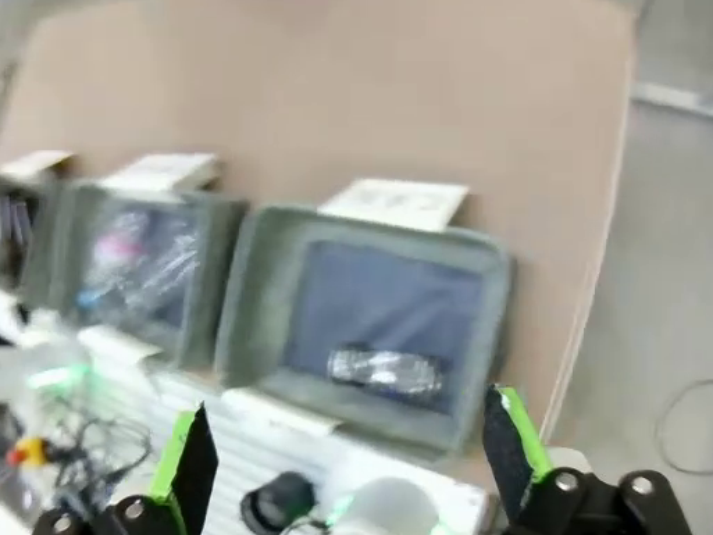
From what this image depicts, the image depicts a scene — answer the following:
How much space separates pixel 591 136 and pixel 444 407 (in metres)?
0.348

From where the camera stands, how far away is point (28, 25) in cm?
239.8

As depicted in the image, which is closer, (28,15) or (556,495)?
(556,495)

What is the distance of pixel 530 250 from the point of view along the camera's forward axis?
538 mm

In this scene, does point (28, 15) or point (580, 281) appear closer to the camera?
point (580, 281)

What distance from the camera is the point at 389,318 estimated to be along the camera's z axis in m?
0.584

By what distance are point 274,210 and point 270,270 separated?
83 millimetres

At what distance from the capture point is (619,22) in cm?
51.2

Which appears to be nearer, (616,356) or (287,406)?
(287,406)

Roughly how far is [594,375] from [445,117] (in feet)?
3.192

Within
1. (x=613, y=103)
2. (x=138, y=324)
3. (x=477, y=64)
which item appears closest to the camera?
(x=613, y=103)

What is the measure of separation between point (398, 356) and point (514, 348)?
13.0 centimetres

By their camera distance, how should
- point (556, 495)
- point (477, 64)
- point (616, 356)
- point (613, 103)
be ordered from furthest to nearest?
point (616, 356), point (477, 64), point (613, 103), point (556, 495)

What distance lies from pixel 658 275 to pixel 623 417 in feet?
1.288

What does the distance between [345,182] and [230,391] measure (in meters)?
0.285

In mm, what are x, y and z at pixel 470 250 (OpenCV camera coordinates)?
(123, -18, 537)

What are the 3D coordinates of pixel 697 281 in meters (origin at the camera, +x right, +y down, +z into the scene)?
(0.928, 0.026, 1.166)

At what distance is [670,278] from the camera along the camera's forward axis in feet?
3.918

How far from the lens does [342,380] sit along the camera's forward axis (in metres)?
0.554

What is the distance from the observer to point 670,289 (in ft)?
3.910

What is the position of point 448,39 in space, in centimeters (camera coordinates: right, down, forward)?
(11.7, -28.6, 58.9)

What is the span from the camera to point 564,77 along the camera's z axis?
535 mm

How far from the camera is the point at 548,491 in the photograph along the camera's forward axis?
0.300 feet
